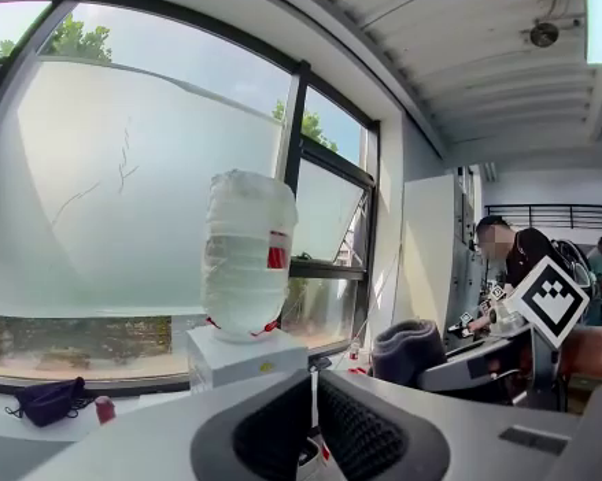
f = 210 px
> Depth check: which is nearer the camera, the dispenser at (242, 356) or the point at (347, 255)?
the dispenser at (242, 356)
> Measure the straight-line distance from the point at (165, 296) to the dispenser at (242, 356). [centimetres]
approximately 68.7 centimeters
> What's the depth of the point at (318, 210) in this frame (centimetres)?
approximately 148.4 centimeters
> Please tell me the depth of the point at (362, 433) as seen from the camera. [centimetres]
approximately 5.7 centimeters
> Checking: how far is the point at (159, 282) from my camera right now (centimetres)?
approximately 89.0 centimeters
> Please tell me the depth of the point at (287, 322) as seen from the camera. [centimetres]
approximately 134.8 centimeters
